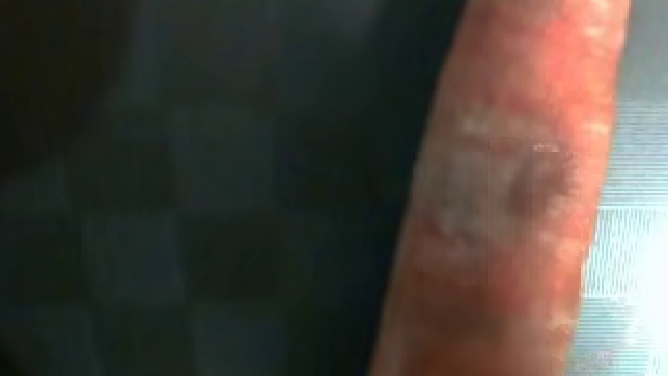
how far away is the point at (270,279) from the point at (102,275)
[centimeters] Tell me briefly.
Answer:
About 2.1cm, straight-line.
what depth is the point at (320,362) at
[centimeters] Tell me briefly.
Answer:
About 9.0cm from the camera.
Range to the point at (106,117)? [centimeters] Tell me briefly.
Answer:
Roughly 8.3cm.
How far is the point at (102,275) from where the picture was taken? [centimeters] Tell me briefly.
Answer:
Estimated at 8.8cm.
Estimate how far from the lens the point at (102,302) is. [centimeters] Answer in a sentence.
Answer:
It's 9.0cm away.
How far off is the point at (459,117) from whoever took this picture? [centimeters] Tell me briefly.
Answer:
Roughly 6.9cm from the viewpoint.
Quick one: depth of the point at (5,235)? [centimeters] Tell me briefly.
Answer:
Close to 8.8cm.
